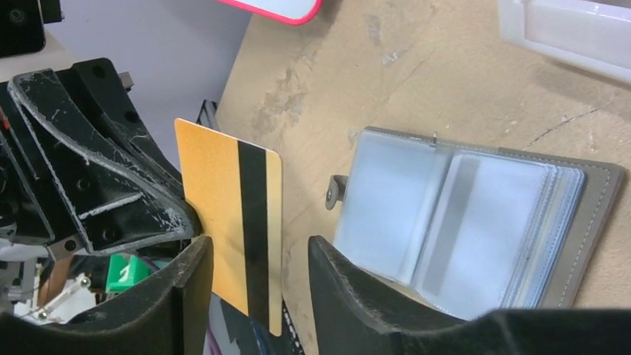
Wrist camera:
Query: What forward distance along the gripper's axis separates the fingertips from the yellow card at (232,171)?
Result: 15 millimeters
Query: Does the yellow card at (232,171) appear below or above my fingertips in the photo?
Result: above
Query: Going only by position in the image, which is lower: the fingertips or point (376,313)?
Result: point (376,313)
